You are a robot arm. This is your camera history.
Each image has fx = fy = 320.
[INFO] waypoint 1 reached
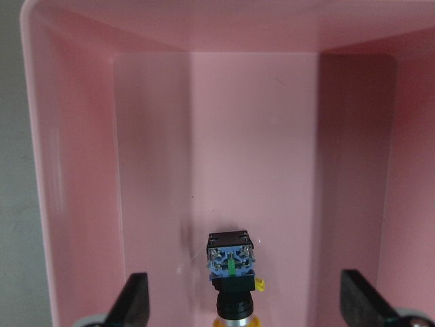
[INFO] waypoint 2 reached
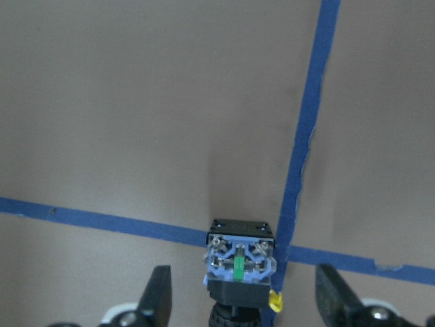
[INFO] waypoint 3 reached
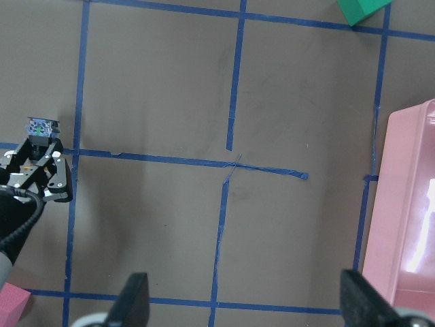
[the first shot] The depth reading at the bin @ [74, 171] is 178 mm.
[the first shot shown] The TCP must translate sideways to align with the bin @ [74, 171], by 94 mm left.
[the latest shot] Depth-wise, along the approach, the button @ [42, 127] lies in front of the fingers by 283 mm.
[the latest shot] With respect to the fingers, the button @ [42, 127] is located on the left.
